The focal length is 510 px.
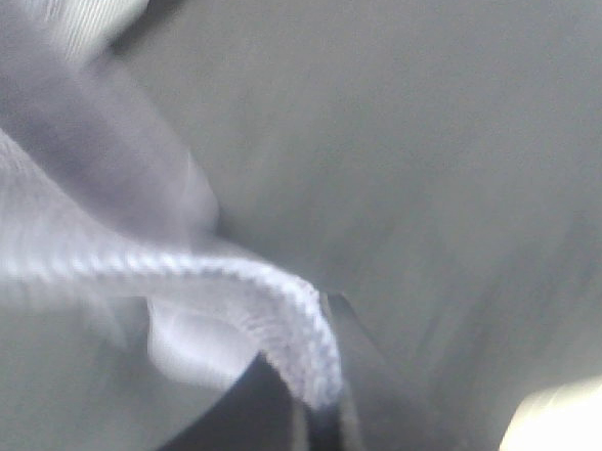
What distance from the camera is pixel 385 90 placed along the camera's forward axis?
678 mm

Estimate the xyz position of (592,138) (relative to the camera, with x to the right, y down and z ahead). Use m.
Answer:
(0.395, -0.118, 0.688)

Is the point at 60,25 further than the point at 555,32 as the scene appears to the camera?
No

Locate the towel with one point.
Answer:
[282, 330]

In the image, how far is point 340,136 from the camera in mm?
645

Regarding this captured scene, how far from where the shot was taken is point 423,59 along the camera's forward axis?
27.72 inches

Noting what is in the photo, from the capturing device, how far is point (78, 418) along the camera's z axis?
1.618ft

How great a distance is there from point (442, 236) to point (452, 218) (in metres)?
0.028

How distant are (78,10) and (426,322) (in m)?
0.512

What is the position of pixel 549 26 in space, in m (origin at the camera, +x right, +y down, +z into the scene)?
(0.372, -0.299, 0.754)

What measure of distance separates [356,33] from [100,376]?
1.749 feet

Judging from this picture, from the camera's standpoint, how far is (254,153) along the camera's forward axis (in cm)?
62.0

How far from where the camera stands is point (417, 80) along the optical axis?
2.265 feet

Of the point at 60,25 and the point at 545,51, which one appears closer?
the point at 60,25

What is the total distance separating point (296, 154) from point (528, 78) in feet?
1.179

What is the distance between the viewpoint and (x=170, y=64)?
650 mm

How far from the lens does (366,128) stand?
0.654 meters

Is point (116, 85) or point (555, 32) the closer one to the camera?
point (116, 85)
